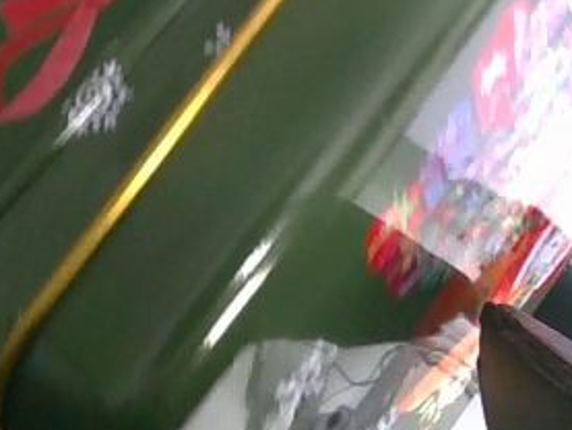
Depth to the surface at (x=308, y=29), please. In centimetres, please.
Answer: roughly 7.7 centimetres
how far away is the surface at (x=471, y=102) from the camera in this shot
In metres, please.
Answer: roughly 0.091 metres
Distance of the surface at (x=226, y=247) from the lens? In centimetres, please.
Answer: roughly 7.2 centimetres
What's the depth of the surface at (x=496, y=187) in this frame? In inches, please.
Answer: roughly 4.6 inches
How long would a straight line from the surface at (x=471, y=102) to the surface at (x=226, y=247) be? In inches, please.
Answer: roughly 1.4 inches
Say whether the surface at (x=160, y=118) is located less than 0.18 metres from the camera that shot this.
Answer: yes
